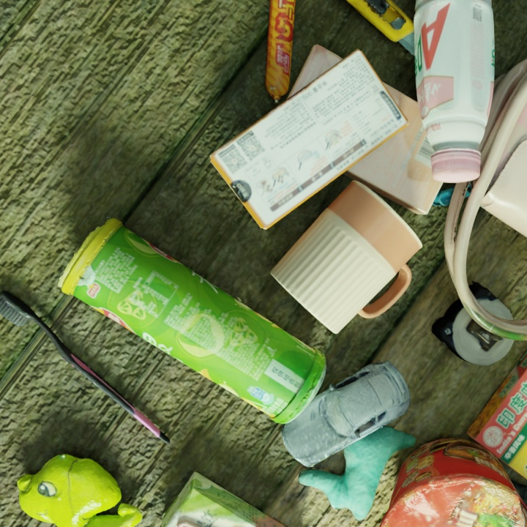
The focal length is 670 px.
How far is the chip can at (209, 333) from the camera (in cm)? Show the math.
Edge pixels: (76, 251), (310, 402)
Actual size across the line of sight ≈ 23.1 cm
Size in pixels = √((310 − 76)² + (402 − 251)²) = 278 px
Depth = focal length × actual size ÷ size in pixels = 670 × 23.1 ÷ 278 = 55.7 cm
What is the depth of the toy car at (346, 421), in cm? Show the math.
Edge pixels: (285, 448), (403, 379)
Actual size across the line of sight ≈ 12.2 cm
Size in pixels = √((403 − 285)² + (448 − 379)²) = 137 px
Depth = focal length × actual size ÷ size in pixels = 670 × 12.2 ÷ 137 = 59.7 cm
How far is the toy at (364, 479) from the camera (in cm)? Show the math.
Edge pixels: (389, 426), (334, 508)
Actual size across the line of sight ≈ 9.0 cm
Size in pixels = √((389 − 334)² + (508 − 426)²) = 99 px
Depth = focal length × actual size ÷ size in pixels = 670 × 9.0 ÷ 99 = 60.9 cm
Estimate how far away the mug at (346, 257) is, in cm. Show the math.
Edge pixels: (399, 215), (308, 312)
Actual size across the line of sight ≈ 11.5 cm
Size in pixels = √((399 − 308)² + (312 − 215)²) = 133 px
Depth = focal length × actual size ÷ size in pixels = 670 × 11.5 ÷ 133 = 57.9 cm
